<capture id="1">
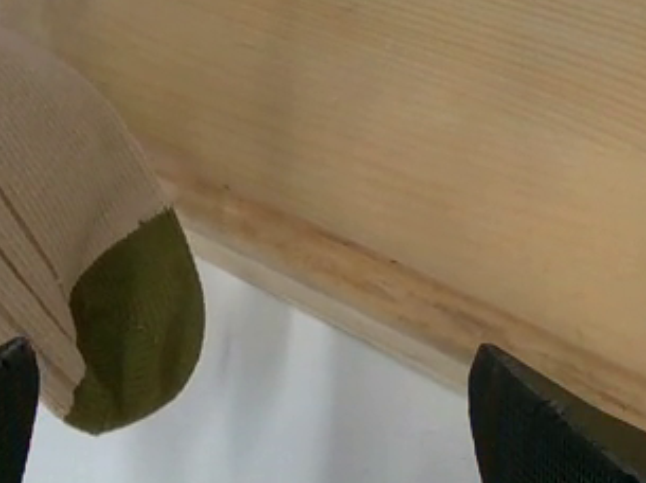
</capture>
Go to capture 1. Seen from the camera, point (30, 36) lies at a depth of 39.8 centimeters.
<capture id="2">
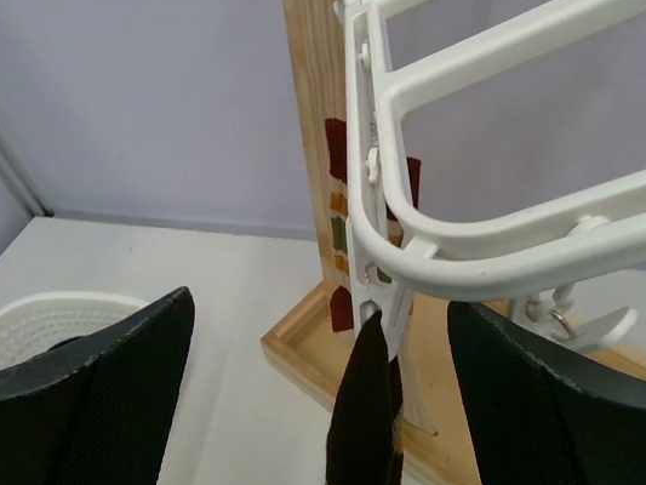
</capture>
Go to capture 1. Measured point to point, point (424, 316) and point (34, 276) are 10.5 centimeters apart.
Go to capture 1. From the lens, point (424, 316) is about 22.9 centimeters away.
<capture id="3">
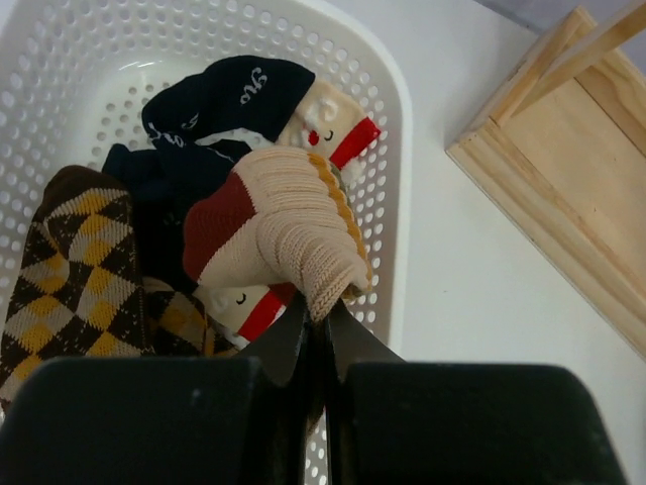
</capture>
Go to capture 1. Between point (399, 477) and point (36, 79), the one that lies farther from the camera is point (399, 477).
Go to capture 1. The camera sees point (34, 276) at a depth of 17.9 centimeters.
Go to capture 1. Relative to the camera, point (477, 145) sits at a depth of 30.2 centimeters.
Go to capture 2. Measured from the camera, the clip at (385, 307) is 16.6 centimeters away.
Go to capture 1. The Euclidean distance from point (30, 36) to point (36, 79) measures 24.0 centimeters.
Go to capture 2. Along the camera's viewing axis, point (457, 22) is 46.7 centimeters out.
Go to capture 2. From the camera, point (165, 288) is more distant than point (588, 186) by 9.7 centimeters.
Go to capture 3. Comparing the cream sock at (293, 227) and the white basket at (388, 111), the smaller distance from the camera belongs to the cream sock.
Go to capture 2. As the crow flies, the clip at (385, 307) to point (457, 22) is 40.0 centimeters.
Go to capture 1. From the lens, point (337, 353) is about 28.6 centimeters away.
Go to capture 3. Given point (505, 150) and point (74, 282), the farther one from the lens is point (505, 150).
